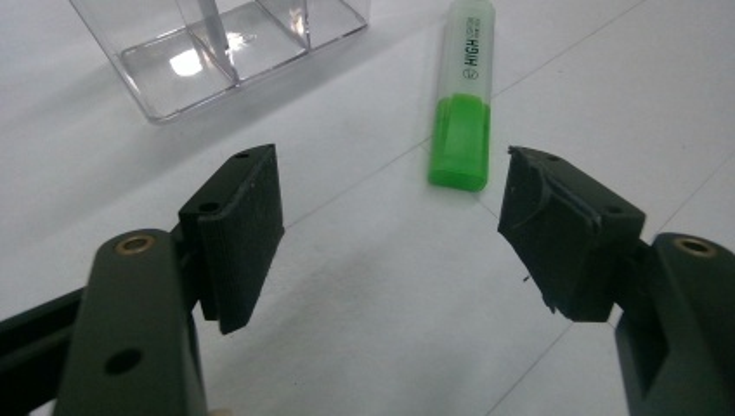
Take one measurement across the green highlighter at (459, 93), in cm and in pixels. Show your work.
Actual size ≈ 2.2 cm
Edges: (439, 93), (489, 95)
Size in the image = √((489 - 439)² + (95 - 93)²) = 50 px
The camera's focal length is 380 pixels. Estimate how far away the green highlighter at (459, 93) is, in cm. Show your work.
Distance = focal length · actual size / size in the image = 380 · 2.2 / 50 = 16.7 cm
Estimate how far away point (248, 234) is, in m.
0.087
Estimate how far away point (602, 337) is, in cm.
12.8
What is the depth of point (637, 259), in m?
0.076
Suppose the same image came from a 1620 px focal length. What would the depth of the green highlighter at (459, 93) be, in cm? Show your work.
Distance = focal length · actual size / size in the image = 1620 · 2.2 / 50 = 71.3 cm
